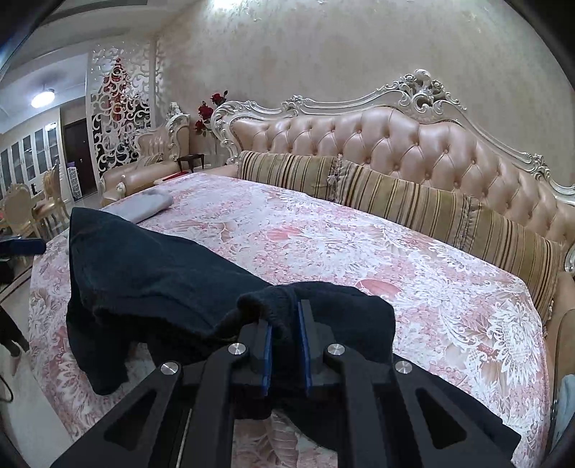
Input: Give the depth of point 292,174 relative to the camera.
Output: 912 millimetres.
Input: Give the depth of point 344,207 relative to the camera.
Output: 594 millimetres.
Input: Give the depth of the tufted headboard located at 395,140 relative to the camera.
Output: 762 millimetres.
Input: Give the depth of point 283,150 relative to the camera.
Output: 1065 millimetres.
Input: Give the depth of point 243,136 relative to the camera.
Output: 1147 millimetres.
